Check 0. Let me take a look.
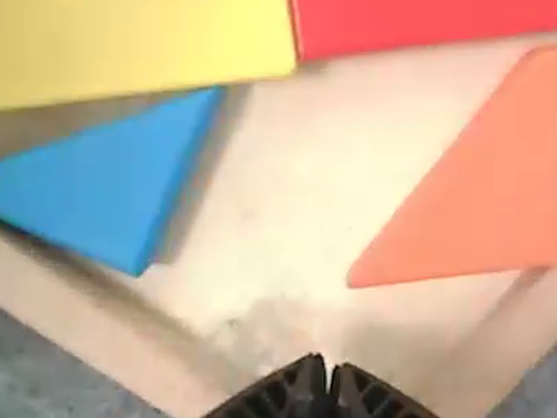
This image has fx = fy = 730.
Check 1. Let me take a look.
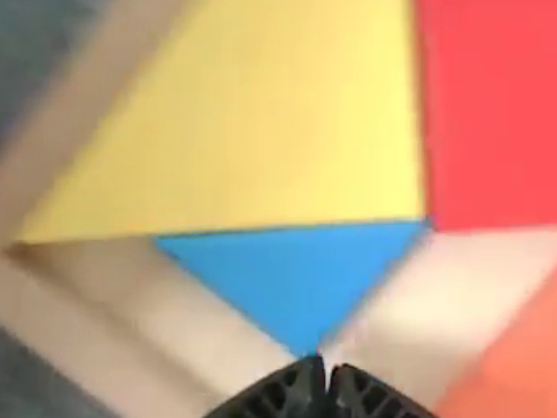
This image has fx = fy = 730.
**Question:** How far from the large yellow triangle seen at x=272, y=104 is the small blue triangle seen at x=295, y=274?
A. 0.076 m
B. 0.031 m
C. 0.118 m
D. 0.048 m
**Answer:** B

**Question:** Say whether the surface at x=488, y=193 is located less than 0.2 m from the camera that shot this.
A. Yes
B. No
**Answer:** A

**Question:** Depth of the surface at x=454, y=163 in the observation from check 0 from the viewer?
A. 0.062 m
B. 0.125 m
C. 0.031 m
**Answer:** B

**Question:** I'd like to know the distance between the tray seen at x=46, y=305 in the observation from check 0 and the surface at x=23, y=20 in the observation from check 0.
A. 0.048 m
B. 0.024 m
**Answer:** A

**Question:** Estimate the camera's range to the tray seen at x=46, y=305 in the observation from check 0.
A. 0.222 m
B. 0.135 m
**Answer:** B

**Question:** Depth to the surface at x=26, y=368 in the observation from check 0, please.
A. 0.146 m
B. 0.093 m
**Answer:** A

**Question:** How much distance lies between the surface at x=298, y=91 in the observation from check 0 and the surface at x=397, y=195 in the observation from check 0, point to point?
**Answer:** 0.025 m

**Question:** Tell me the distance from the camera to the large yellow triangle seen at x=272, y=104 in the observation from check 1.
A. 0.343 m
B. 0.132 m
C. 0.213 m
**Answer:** B

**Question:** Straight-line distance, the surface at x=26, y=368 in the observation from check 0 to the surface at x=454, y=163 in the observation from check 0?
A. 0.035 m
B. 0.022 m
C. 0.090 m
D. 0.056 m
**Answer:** C

